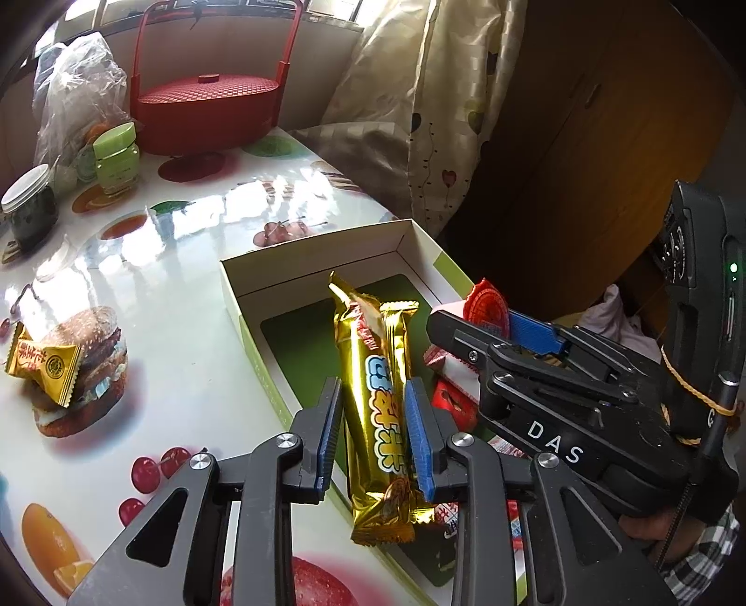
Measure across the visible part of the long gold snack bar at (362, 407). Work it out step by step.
Actual size ≈ 2.0 cm
Edges: (344, 409), (395, 405)
Size in the image = √((395 − 344)² + (409 − 405)²) = 51 px
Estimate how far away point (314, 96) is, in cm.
50.6
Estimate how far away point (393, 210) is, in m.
0.56
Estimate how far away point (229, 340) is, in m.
0.15
